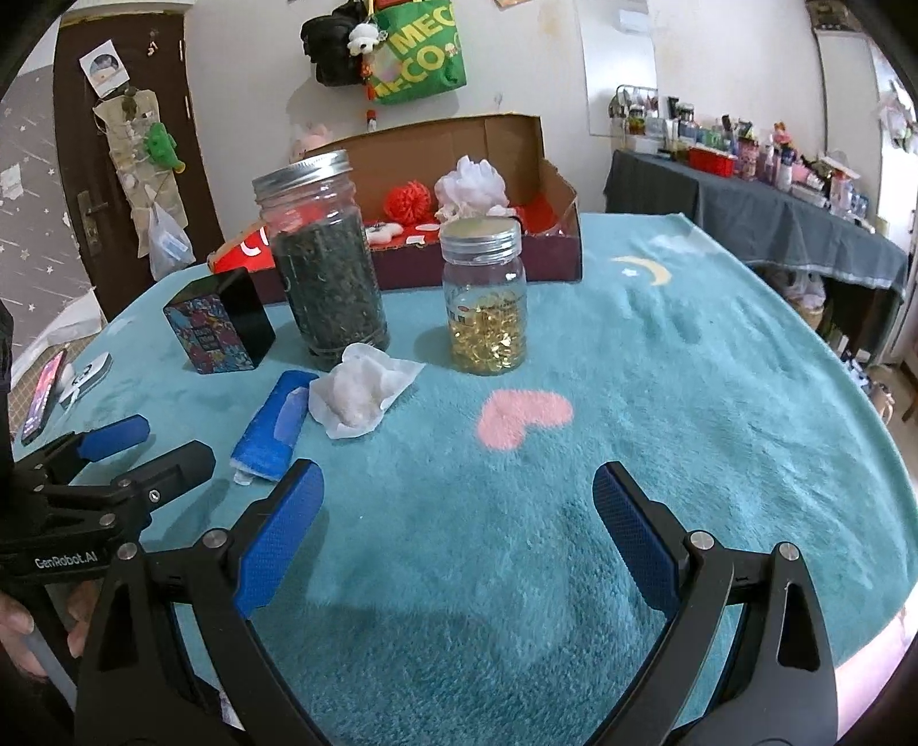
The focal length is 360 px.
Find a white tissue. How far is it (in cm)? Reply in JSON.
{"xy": [349, 400], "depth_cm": 17.1}
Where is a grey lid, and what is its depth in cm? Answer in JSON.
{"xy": [323, 167], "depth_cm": 14.8}
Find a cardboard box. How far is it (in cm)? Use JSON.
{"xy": [387, 159], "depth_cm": 44.7}
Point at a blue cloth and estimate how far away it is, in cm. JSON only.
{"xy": [457, 597], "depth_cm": 10.3}
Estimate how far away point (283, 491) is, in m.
0.089
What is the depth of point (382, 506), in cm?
13.7
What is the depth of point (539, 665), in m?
0.079
